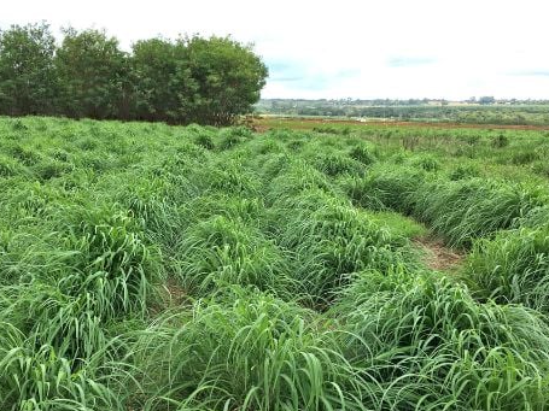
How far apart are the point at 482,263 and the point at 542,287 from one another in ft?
2.19

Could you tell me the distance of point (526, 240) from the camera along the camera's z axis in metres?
4.17

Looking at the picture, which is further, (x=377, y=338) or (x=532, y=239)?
(x=532, y=239)

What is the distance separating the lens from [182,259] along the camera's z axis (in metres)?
4.49

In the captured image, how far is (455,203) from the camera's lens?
6653 millimetres

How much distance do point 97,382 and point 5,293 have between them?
4.41 ft

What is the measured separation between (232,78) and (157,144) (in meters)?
20.8

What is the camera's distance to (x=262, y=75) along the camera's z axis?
118 feet

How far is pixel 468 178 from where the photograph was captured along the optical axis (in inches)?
309

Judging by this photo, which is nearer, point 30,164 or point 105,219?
point 105,219

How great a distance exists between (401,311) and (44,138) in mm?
11808

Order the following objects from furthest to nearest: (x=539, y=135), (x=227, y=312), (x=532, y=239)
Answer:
1. (x=539, y=135)
2. (x=532, y=239)
3. (x=227, y=312)

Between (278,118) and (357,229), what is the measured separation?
1914 inches

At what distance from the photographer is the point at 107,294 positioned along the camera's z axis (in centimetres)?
317

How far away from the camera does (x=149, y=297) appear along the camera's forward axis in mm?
3616

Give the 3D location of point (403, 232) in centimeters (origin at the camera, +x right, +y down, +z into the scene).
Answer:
(164, 34, 586)

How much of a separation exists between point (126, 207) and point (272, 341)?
3.44 m

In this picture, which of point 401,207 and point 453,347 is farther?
point 401,207

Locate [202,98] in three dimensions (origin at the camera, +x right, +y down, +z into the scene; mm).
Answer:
(-5114, -7548, 31306)

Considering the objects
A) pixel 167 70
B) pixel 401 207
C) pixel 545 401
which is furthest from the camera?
pixel 167 70

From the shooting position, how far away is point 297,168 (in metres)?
8.30

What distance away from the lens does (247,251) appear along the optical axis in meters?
4.21

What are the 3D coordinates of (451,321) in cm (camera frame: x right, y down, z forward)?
(108, 71, 282)
